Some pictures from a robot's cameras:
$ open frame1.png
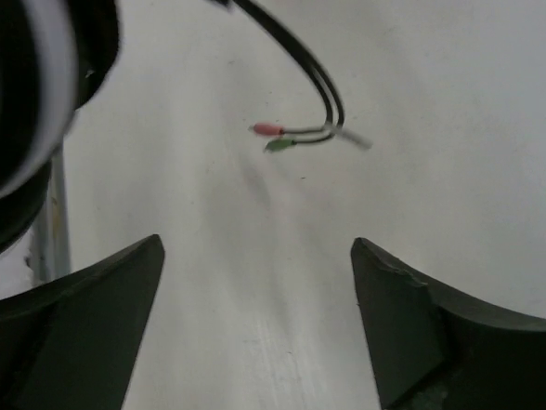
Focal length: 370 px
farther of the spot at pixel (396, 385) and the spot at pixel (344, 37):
the spot at pixel (344, 37)
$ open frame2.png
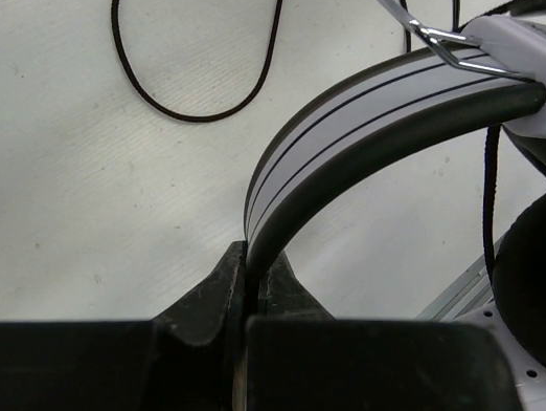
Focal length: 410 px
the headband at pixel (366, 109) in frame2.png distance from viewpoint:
10.4 centimeters
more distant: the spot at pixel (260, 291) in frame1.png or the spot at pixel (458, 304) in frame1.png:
the spot at pixel (260, 291) in frame1.png
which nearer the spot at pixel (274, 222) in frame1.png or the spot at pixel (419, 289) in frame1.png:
the spot at pixel (419, 289) in frame1.png
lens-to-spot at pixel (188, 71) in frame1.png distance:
35.4 centimeters
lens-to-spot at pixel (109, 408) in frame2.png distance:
3.2 centimeters
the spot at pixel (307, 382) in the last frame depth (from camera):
3.1 centimeters
